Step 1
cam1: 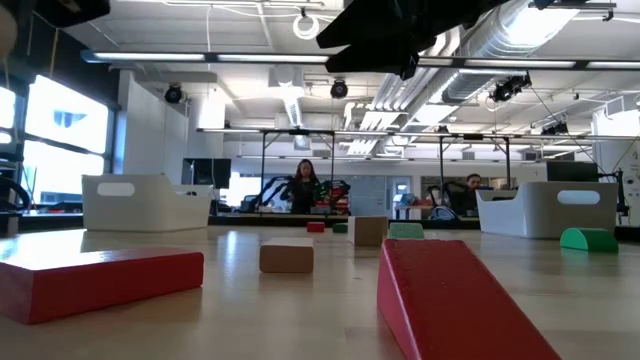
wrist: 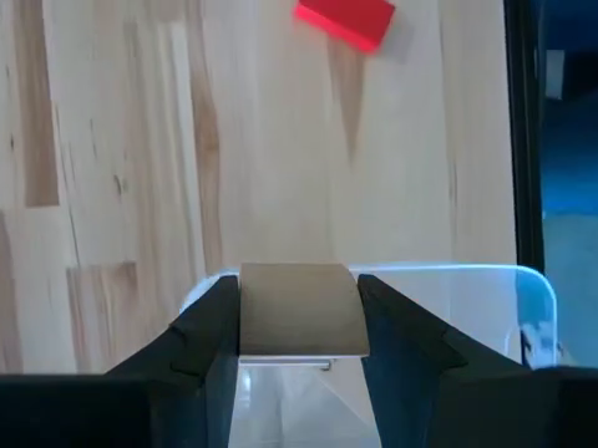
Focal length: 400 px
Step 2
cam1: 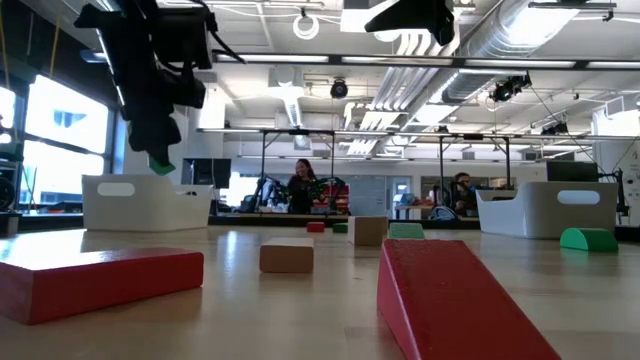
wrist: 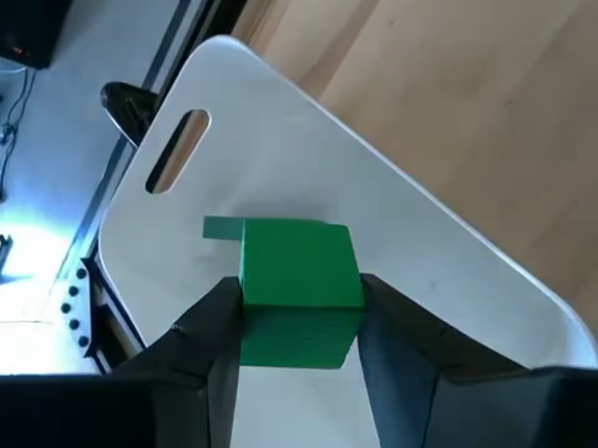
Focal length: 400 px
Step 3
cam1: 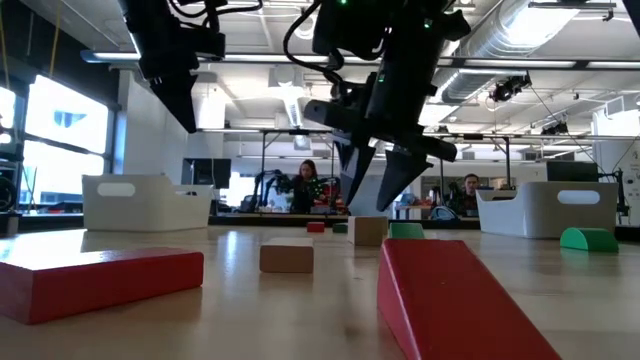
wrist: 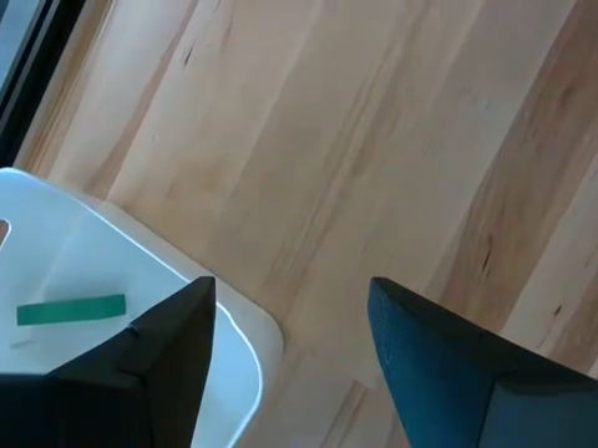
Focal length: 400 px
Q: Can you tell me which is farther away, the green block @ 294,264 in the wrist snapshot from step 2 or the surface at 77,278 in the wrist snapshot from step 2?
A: the surface at 77,278 in the wrist snapshot from step 2
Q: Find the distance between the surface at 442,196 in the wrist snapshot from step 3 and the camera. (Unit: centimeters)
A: 24.3 centimeters
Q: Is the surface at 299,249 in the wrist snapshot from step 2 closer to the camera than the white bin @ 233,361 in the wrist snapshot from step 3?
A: yes
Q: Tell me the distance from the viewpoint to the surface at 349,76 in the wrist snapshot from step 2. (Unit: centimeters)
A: 23.3 centimeters
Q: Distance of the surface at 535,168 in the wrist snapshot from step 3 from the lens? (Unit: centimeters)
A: 23.5 centimeters
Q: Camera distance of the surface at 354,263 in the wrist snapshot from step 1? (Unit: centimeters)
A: 28.5 centimeters
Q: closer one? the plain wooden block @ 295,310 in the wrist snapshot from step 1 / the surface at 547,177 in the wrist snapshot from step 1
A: the plain wooden block @ 295,310 in the wrist snapshot from step 1
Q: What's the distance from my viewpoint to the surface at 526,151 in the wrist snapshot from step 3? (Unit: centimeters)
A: 23.6 centimeters
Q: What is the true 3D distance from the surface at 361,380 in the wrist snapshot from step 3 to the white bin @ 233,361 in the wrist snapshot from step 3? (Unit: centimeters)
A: 8.0 centimeters
